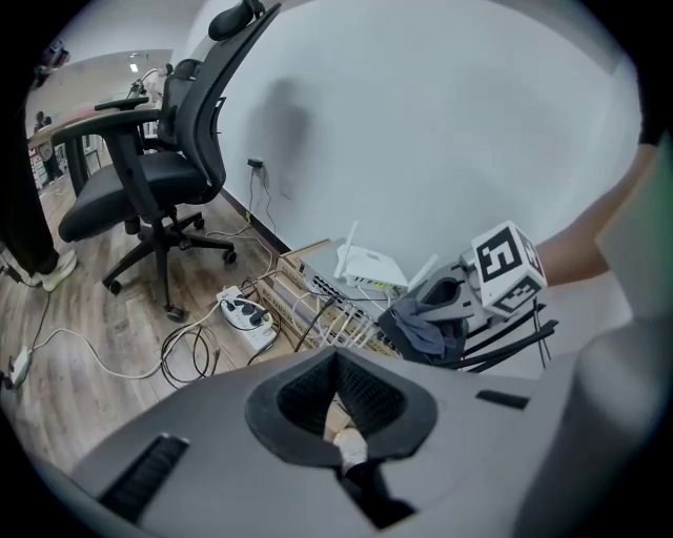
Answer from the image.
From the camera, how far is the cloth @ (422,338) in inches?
8.8
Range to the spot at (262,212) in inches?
33.2
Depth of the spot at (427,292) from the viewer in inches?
9.6
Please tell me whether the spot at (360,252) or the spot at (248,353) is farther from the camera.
spot at (248,353)
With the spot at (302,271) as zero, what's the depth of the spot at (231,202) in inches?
26.0
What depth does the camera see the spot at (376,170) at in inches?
17.0
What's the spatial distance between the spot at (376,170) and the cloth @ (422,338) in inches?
18.2
